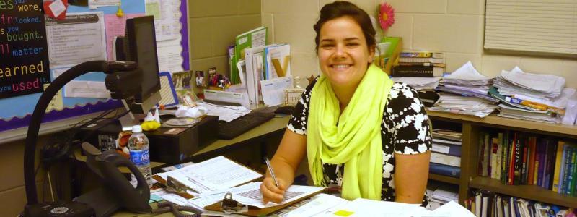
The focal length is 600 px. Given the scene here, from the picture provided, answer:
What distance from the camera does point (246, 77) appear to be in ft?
10.9

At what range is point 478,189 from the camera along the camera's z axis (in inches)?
114

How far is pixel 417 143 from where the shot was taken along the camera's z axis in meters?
1.96

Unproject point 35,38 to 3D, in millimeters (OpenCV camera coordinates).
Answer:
(-1030, -284, 2461)

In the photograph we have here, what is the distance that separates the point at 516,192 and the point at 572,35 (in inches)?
30.1

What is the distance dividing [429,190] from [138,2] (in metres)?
1.72

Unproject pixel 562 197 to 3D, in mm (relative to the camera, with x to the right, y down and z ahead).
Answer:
(1208, 390, 2666)

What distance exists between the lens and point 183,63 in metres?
3.20

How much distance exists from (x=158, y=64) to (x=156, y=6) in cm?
35

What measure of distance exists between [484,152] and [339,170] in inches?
40.9

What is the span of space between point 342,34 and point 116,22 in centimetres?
123

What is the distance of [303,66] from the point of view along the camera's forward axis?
368 centimetres

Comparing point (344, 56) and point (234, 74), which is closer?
point (344, 56)

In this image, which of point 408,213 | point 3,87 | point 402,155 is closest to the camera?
point 408,213

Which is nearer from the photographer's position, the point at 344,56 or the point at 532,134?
the point at 344,56

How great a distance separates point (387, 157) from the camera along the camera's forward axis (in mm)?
2070

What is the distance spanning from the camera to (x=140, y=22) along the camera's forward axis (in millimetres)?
2391

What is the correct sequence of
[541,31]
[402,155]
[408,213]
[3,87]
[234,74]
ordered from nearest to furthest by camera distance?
[408,213] → [402,155] → [3,87] → [541,31] → [234,74]

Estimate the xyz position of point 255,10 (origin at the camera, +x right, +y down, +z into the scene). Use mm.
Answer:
(-203, -603, 3729)

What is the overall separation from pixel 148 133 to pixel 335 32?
0.84 metres

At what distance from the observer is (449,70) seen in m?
3.14

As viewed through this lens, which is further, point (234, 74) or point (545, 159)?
point (234, 74)

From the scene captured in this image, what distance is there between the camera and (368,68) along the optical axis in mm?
2111
